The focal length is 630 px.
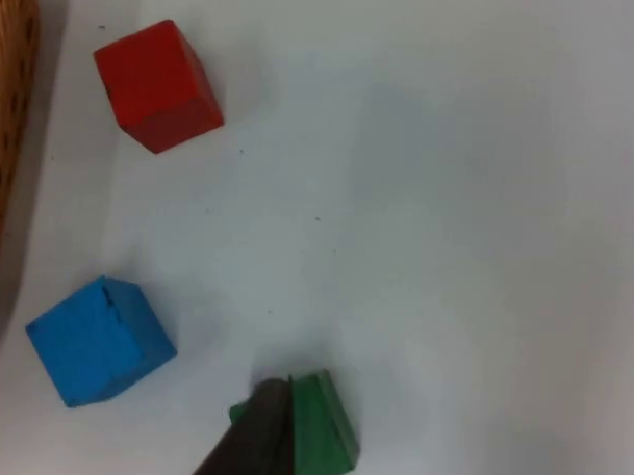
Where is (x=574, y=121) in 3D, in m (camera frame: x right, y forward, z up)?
(0.145, 0.361, 0.066)

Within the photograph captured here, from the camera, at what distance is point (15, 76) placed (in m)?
0.37

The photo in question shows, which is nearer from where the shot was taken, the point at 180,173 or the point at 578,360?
the point at 578,360

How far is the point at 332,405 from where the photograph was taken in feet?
1.04

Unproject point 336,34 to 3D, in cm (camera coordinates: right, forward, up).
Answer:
(1.2, 39.0, 12.3)

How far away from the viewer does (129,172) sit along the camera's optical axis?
394 millimetres

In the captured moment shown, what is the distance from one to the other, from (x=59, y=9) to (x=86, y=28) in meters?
0.02

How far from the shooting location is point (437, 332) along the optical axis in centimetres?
35.1

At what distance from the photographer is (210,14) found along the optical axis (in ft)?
1.33

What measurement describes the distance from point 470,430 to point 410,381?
0.04m

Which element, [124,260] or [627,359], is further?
[124,260]

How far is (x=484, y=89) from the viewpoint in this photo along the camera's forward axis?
1.217ft

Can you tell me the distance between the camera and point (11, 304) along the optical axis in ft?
1.28

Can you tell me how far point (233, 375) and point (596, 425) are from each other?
19.7 centimetres

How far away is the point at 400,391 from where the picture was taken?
13.71 inches

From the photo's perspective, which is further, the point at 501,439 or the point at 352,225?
the point at 352,225

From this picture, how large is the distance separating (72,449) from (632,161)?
35.6 cm
